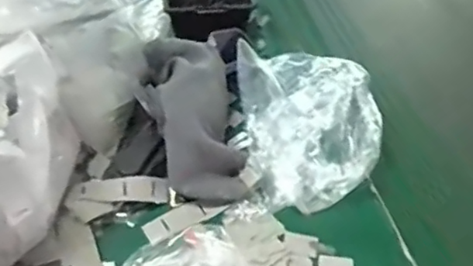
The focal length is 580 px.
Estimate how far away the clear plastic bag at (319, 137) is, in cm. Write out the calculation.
Opposite edges: (309, 53), (309, 214)
Real span ~ 17.5 cm
Apparent span = 214 - 53 = 161 px
Distance from the camera = focal length * real span / apparent span = 580 * 17.5 / 161 = 63.0 cm
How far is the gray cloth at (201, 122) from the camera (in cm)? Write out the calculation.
Opposite edges: (172, 38), (210, 205)
Real span ~ 18.0 cm
Apparent span = sqrt((210 - 172)**2 + (205 - 38)**2) = 171 px
Distance from the camera = focal length * real span / apparent span = 580 * 18.0 / 171 = 61.1 cm
